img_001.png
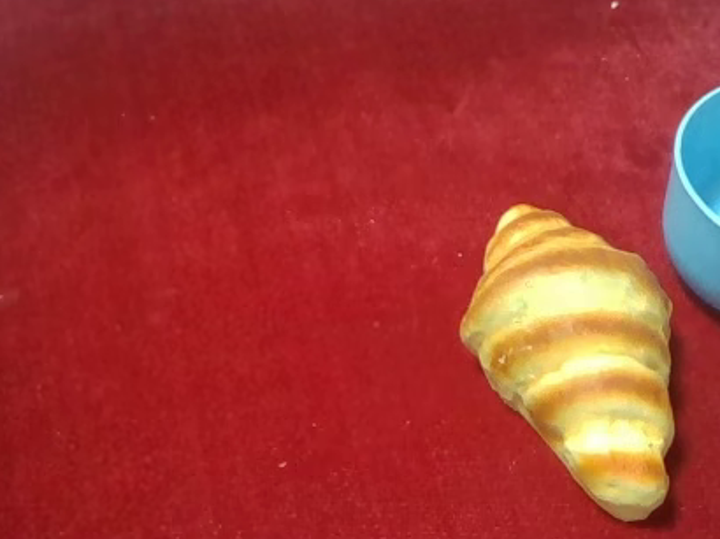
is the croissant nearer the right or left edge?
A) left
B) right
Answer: B
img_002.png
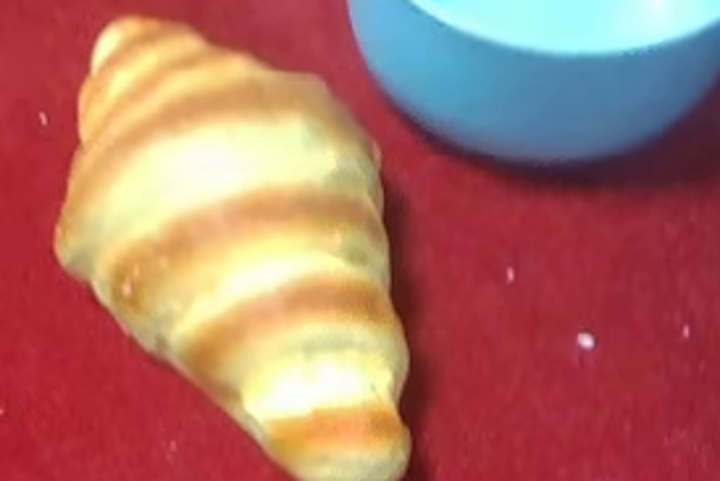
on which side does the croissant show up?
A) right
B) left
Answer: B
